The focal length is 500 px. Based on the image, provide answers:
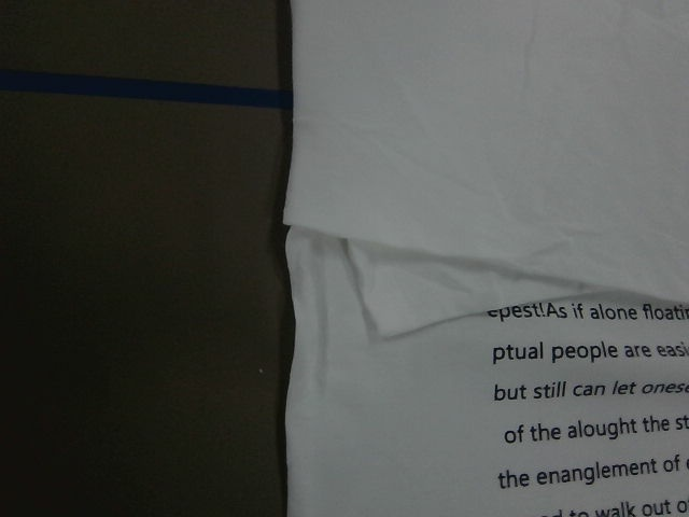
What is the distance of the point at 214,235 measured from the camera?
245mm

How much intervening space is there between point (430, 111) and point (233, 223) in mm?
123

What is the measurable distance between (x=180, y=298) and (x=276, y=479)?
0.10 meters

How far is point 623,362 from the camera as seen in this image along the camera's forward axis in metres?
0.28

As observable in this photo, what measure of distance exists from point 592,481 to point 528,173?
17.1 cm

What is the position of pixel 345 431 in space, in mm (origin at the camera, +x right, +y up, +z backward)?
(0, -83, -244)

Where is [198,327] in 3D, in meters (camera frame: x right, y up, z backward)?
(-0.070, -0.032, -0.238)

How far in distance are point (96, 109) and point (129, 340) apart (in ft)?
0.37

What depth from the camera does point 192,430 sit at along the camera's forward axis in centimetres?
23.2

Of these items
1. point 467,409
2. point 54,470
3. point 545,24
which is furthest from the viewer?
point 545,24

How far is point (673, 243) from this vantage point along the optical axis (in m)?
0.30

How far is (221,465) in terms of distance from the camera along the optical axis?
0.23 metres

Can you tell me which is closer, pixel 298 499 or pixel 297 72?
pixel 298 499

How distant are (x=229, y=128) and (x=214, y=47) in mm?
43

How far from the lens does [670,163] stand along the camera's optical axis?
12.01 inches

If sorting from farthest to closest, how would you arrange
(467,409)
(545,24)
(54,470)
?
(545,24) > (467,409) > (54,470)

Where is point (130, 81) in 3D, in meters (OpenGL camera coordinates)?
(-0.105, 0.088, -0.245)

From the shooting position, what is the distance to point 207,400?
23.5 cm

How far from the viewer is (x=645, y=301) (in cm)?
28.8

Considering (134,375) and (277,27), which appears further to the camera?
(277,27)

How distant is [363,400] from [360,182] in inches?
4.33

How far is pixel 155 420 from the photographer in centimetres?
23.0
